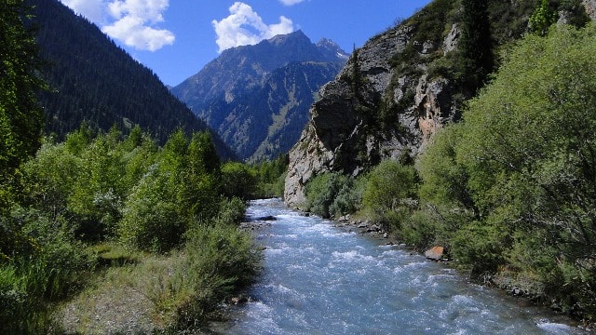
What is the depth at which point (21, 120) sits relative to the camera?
1033 centimetres

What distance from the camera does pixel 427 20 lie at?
76500mm

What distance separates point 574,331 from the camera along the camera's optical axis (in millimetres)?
14234

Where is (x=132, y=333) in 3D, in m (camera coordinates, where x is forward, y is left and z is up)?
(12.27, 5.45, -5.48)

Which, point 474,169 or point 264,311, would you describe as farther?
point 474,169

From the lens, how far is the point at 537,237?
1585 cm

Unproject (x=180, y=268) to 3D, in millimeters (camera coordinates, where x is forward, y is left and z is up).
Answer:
(17609, 5571, -4779)

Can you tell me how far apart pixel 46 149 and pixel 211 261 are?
70.2 ft

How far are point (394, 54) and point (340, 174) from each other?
1110 inches

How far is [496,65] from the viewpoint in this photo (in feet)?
185

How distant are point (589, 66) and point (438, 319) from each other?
11653 millimetres

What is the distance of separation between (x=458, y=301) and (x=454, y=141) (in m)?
11.5

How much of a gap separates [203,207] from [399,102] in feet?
155

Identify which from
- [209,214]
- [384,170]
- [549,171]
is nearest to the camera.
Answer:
[549,171]

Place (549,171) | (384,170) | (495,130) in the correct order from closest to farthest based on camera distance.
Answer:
(549,171), (495,130), (384,170)

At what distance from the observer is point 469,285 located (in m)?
21.0

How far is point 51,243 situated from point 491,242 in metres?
22.0

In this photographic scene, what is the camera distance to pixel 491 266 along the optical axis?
851 inches

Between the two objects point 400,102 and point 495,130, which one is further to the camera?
point 400,102

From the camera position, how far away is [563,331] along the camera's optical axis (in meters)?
14.3

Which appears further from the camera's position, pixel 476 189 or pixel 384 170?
pixel 384 170

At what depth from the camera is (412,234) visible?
30.8 m

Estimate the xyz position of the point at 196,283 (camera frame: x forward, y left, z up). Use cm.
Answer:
(1641, 449, -511)
